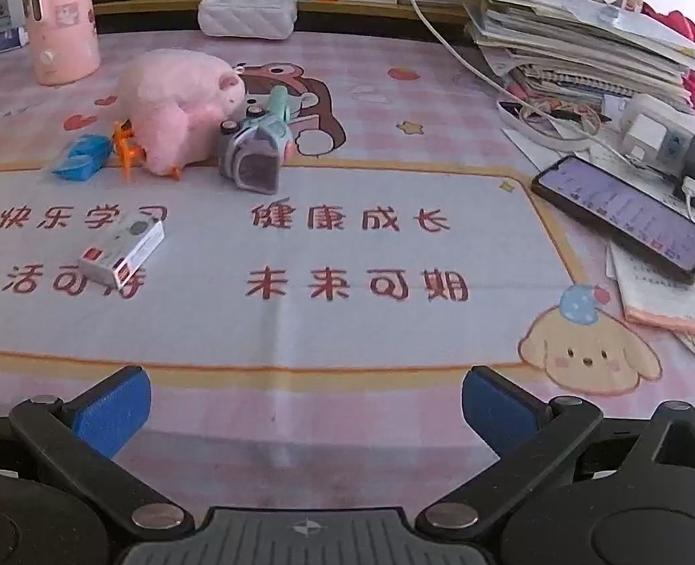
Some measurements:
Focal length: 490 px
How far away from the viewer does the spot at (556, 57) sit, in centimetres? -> 49
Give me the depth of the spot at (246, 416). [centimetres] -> 23
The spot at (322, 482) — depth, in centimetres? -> 21
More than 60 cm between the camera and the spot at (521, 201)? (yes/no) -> No
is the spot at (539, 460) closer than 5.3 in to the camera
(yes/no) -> Yes
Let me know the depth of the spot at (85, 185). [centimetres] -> 34
